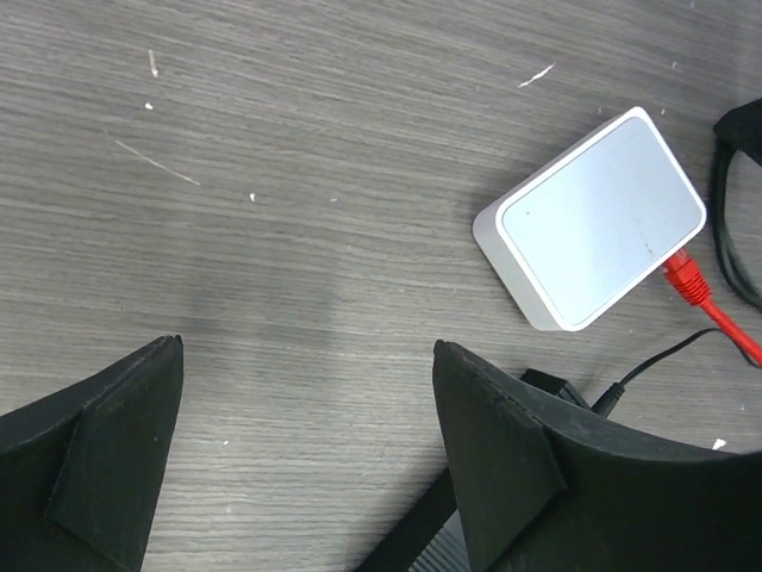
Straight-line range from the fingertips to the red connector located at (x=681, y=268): 21.7 centimeters.
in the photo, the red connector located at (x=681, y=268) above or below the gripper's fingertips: Above.
